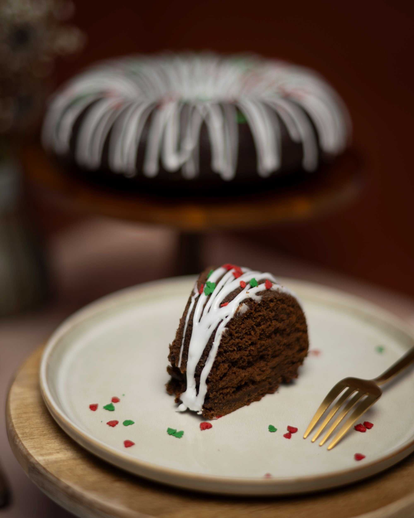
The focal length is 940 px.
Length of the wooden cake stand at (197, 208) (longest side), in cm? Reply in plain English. Somewhere around 23.9 cm.
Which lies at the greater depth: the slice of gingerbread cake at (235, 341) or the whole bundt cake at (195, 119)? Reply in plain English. I think the whole bundt cake.
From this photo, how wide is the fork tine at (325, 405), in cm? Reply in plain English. Just about 0.4 cm.
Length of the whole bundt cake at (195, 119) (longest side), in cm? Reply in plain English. 23.3 cm end to end.
